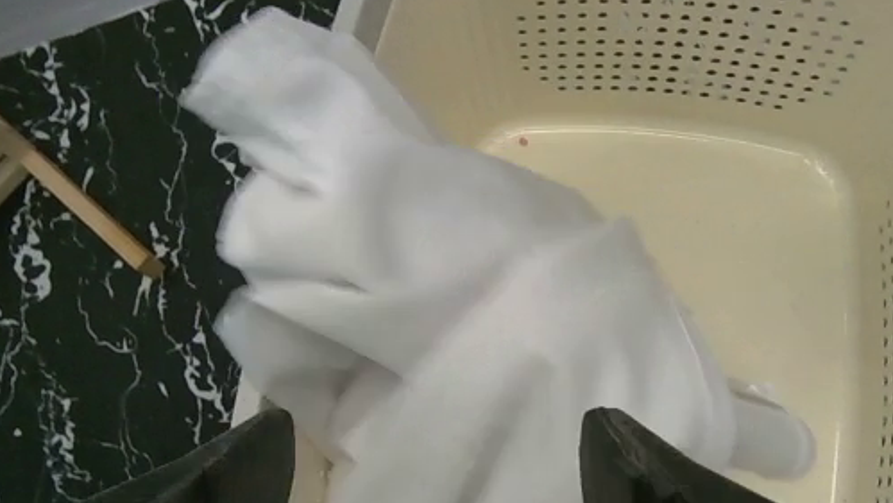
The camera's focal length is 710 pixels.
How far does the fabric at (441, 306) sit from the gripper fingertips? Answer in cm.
approx. 8 centimetres
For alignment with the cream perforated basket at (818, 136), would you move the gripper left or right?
right
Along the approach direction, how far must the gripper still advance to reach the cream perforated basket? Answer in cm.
approx. 26 centimetres
